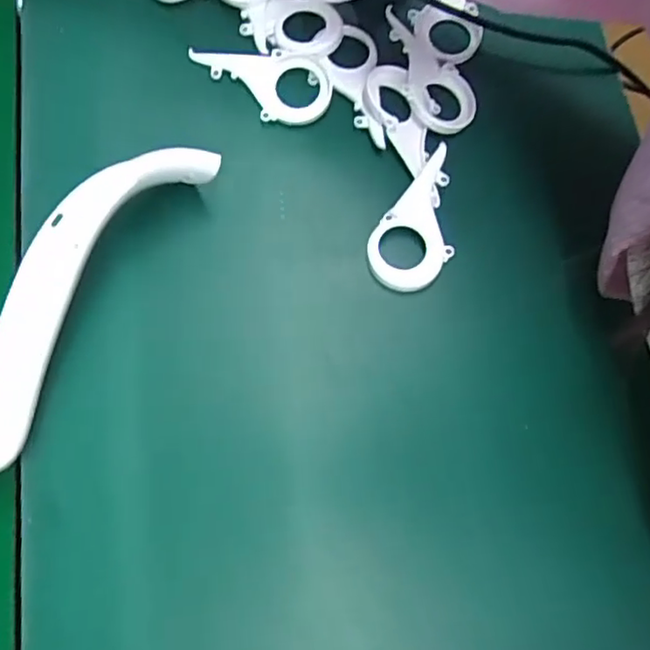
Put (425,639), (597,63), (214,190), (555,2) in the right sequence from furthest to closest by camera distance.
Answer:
(425,639)
(597,63)
(214,190)
(555,2)

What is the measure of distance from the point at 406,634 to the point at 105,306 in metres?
0.32

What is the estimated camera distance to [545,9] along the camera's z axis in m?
0.32

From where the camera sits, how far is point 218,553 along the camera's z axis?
16.69 inches

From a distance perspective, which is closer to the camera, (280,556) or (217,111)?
(217,111)

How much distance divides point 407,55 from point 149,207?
189 millimetres

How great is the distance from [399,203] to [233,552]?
10.49 inches

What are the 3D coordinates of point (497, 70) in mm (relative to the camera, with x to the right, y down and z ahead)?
(116, -171, 406)

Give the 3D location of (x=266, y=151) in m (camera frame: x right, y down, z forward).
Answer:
(-0.037, -0.108, 0.375)

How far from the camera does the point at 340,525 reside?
1.502 feet

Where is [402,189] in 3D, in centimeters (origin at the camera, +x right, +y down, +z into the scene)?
(4.8, -8.4, 37.2)

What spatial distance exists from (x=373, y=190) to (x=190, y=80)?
0.14 m

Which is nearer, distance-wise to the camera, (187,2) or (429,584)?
(187,2)

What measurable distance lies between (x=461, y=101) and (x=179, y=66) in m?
0.18

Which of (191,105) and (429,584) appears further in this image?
(429,584)

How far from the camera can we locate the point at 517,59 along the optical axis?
40.9 cm

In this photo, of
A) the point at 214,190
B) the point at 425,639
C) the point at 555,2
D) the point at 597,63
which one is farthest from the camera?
the point at 425,639

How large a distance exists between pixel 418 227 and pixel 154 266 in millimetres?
157

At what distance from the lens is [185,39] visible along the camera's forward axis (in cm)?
39.5

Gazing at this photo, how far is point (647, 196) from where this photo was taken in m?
0.27

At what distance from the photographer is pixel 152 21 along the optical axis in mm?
402

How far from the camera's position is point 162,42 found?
1.310 feet

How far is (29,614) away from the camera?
0.37 m
